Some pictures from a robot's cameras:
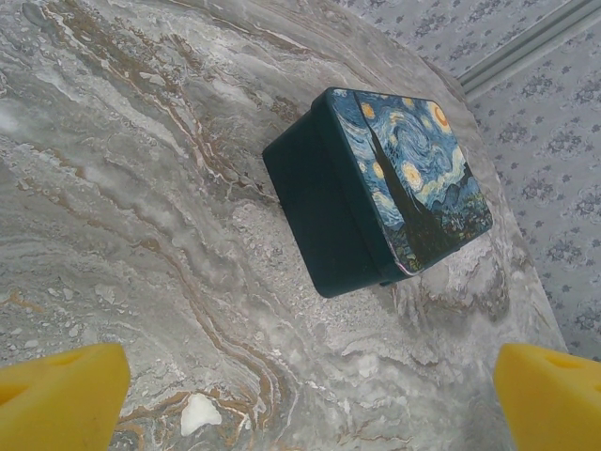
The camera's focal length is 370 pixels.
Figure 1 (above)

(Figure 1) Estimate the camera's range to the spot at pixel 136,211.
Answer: Roughly 201 millimeters
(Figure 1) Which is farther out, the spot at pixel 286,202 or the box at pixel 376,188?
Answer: The spot at pixel 286,202
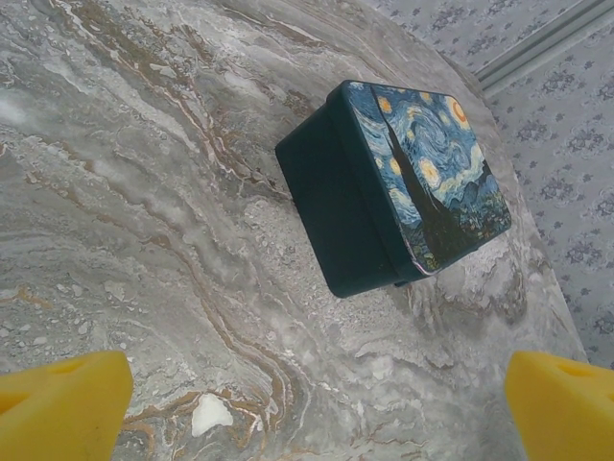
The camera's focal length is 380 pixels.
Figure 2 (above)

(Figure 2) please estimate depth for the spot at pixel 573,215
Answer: Roughly 626 millimeters
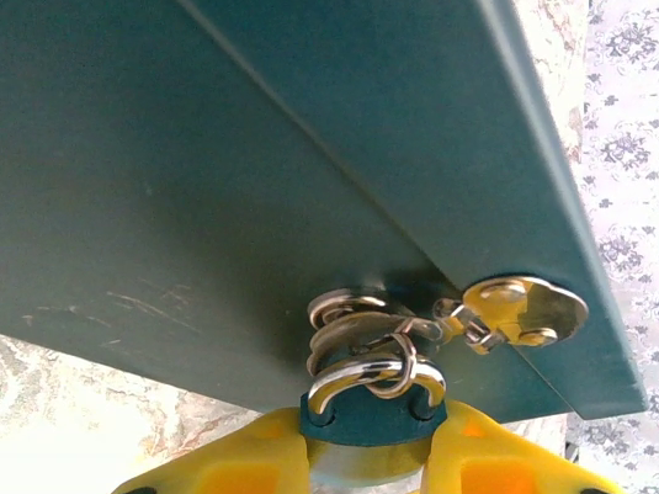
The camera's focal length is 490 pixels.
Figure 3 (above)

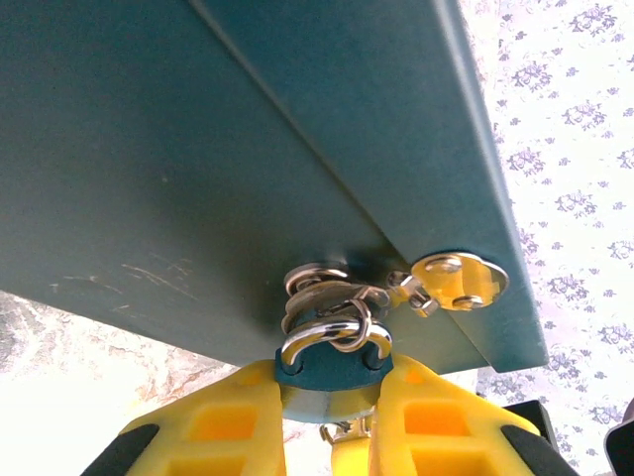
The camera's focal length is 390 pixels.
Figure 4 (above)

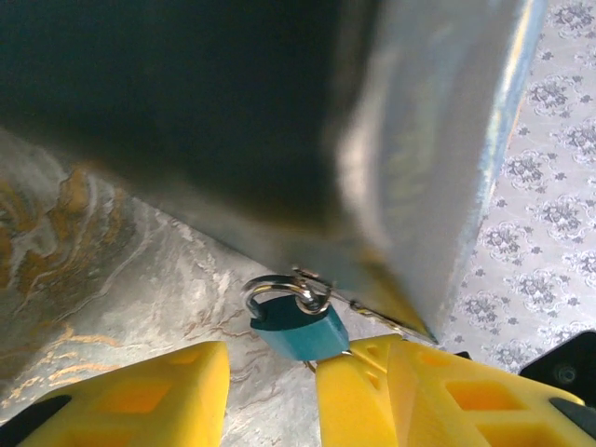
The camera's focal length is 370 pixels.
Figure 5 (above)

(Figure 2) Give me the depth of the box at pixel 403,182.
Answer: Roughly 230 millimeters
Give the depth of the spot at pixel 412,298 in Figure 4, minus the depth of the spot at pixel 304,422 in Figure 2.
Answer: -138 millimeters
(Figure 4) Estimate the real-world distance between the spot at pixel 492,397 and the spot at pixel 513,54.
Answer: Roughly 520 millimeters
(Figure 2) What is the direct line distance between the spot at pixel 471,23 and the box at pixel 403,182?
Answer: Roughly 509 millimeters
